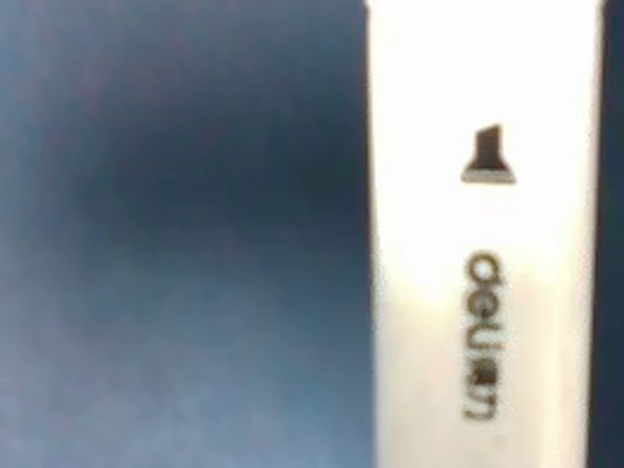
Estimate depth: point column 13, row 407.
15 cm
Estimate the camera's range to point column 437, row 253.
10 cm
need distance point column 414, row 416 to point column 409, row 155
2 cm
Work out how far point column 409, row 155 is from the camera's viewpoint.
10 cm
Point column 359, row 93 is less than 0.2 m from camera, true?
Yes
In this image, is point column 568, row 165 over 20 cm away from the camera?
No
